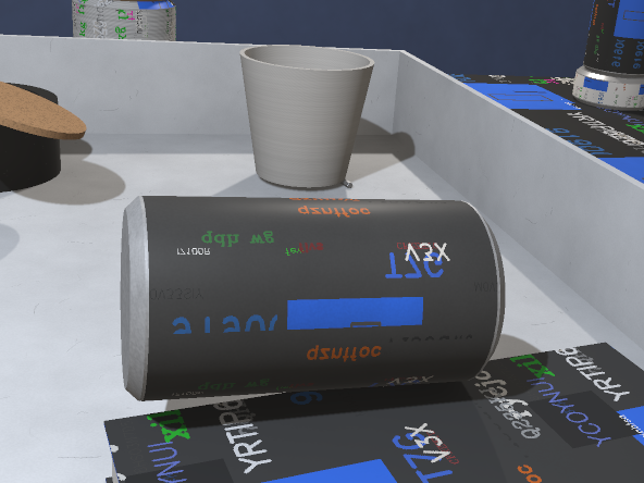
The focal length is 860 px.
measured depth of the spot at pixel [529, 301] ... 44.0 centimeters.
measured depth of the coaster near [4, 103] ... 48.3 centimeters.
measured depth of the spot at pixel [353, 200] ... 29.5 centimeters.
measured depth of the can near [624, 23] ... 88.9 centimeters.
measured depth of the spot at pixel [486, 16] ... 111.5 centimeters.
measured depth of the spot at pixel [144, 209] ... 26.7 centimeters.
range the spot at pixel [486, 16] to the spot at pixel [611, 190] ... 75.1 centimeters.
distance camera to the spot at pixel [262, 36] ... 105.5 centimeters.
